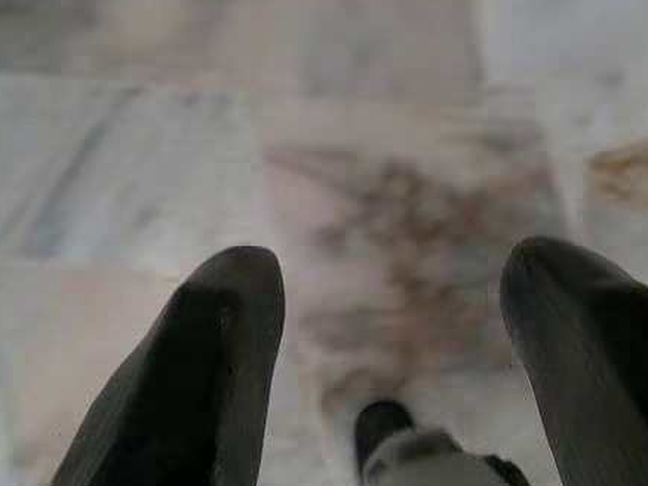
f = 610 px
point <301, 406> vs point <537, 363> nearer ... point <537, 363>
straight-line distance point <261, 14> to point <359, 251> ... 0.336 m
point <381, 217> camera distance ... 0.668 m
closest to lens, point <79, 48> or point <359, 251> ... point <359, 251>
point <261, 14> depth (from camera) ... 0.762 m
point <12, 471> distance from viewpoint ... 0.644 m
